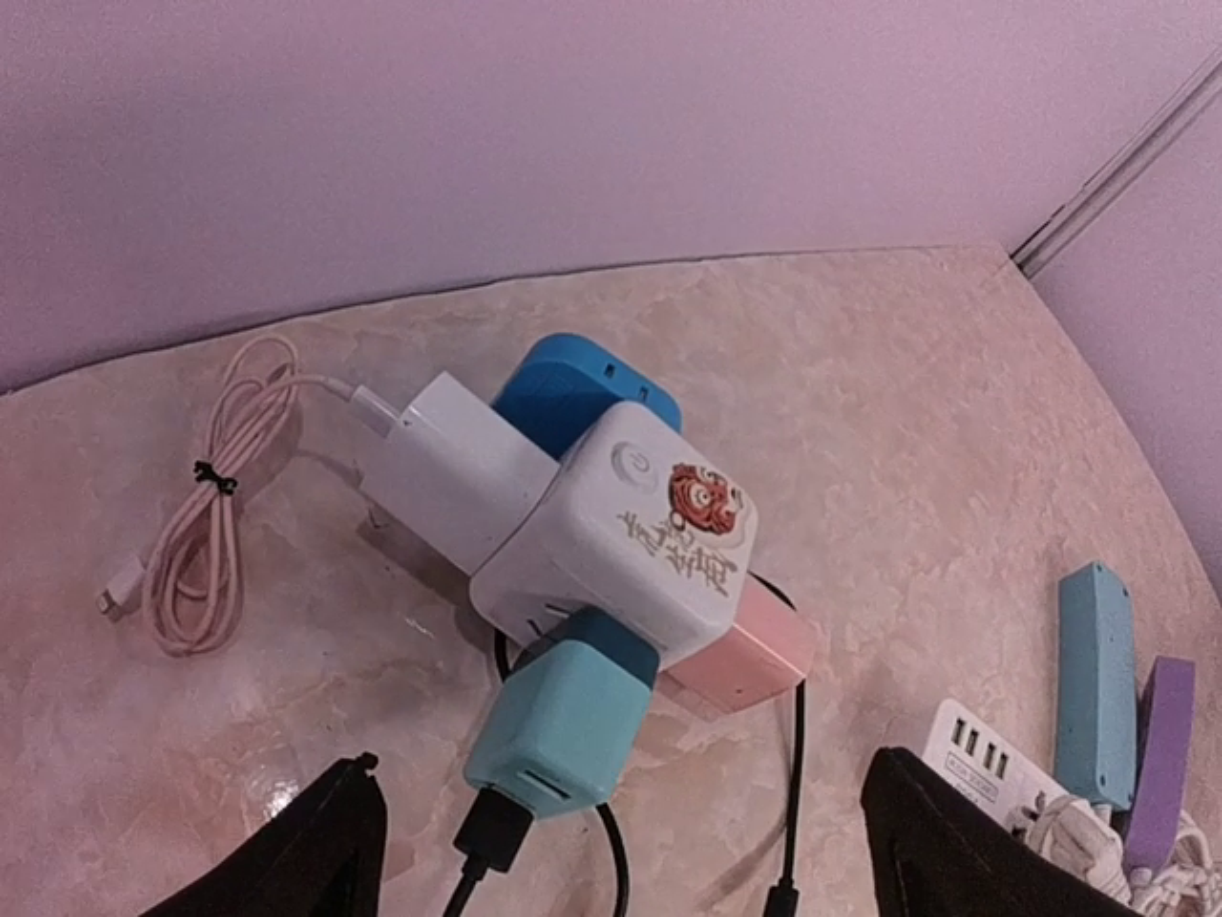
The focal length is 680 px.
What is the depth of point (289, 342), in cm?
23.1
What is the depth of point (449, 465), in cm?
16.7
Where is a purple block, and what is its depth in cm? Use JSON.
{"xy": [1165, 717], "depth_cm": 29.6}
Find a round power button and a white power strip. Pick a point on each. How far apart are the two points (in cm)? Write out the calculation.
Round power button: at (634, 469), depth ~ 17.3 cm
White power strip: at (969, 755), depth ~ 23.2 cm
Difference in the image plane ~ 18.4 cm
Depth difference = 23.2 - 17.3 = 5.9 cm
Straight-line distance = sqrt(difference in the image plane**2 + depth difference**2) = sqrt(18.4**2 + 5.9**2) = 19.3 cm
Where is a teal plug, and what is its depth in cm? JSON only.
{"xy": [558, 736], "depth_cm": 13.8}
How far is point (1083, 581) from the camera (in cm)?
35.0
